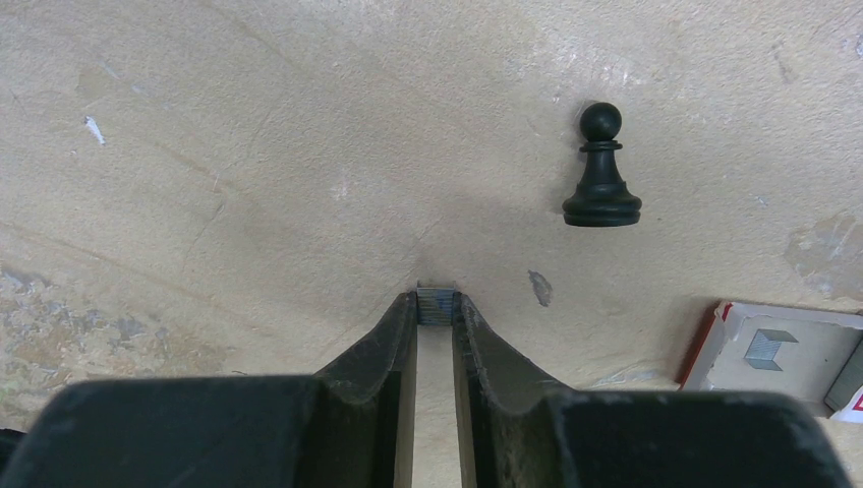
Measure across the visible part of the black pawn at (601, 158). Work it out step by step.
True size ≈ 3.3 cm
Opposite edges: (601, 103), (601, 226)
Size in pixels = 226 - 103 = 123 px
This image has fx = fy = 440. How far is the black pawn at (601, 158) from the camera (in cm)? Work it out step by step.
Depth = focal length × true size / size in pixels = 440 × 3.3 / 123 = 11.8 cm
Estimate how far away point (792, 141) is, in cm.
12.5
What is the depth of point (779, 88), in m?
0.120
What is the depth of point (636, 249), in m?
0.141
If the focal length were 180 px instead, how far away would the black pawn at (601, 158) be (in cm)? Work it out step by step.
Depth = focal length × true size / size in pixels = 180 × 3.3 / 123 = 4.8 cm
